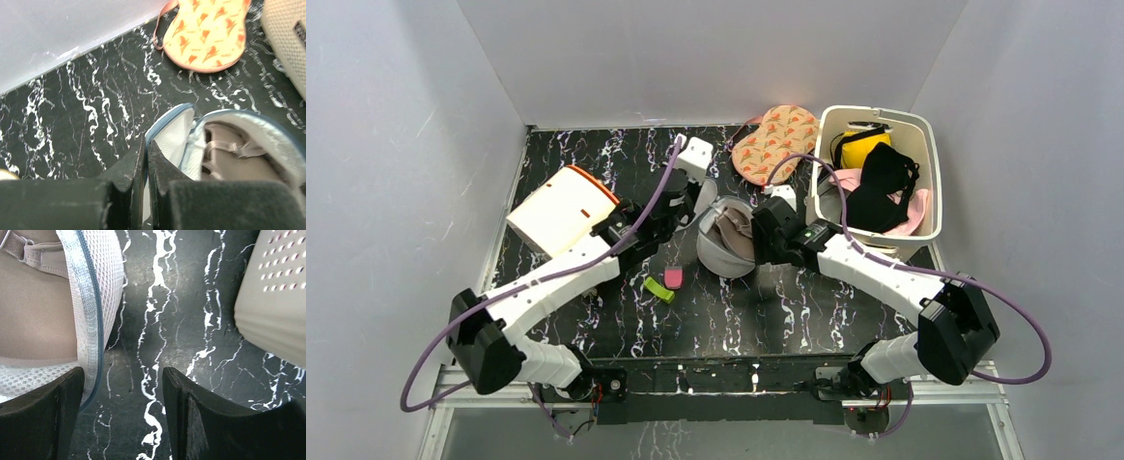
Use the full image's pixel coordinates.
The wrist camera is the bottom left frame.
### Need the camera-distance difference: the white slotted basket at (290, 301) minus point (42, 434).
A: 6 cm
B: 3 cm
A: 6 cm

### What's the depth of point (246, 335) in this frame?
A: 9 cm
B: 21 cm
C: 14 cm
B: 21 cm

### Work out how far point (42, 434) is from the white slotted basket at (290, 301).
A: 15 cm
B: 27 cm
C: 47 cm
A: 15 cm

### How far off is point (59, 315) from whoever took this picture?
A: 32 cm
B: 22 cm
C: 15 cm
D: 46 cm
B: 22 cm

